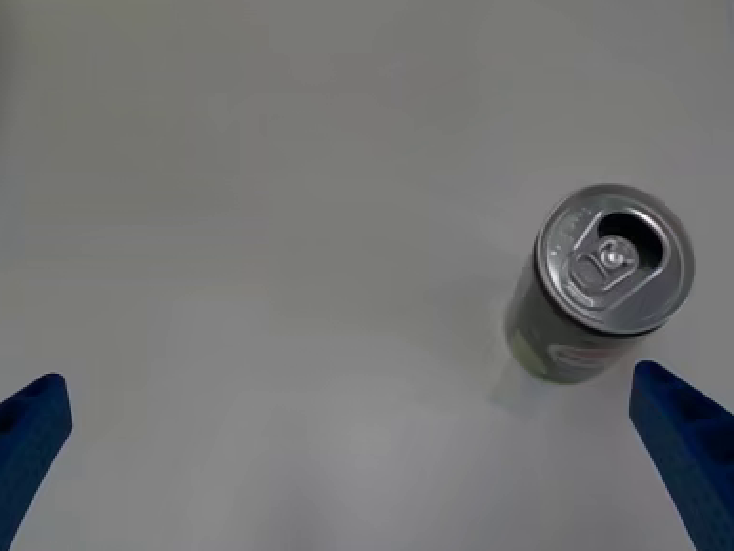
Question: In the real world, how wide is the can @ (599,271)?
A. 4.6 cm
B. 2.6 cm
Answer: A. 4.6 cm

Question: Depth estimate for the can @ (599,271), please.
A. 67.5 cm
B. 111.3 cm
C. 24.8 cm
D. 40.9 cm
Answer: C. 24.8 cm

